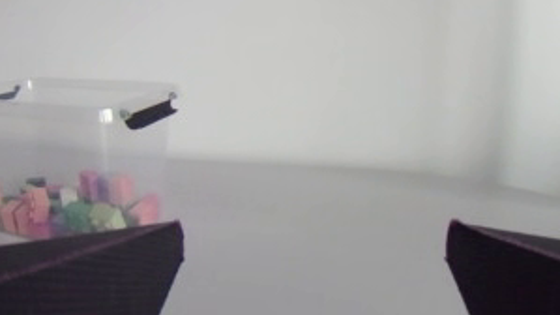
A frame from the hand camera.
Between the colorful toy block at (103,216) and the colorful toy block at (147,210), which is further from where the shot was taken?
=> The colorful toy block at (147,210).
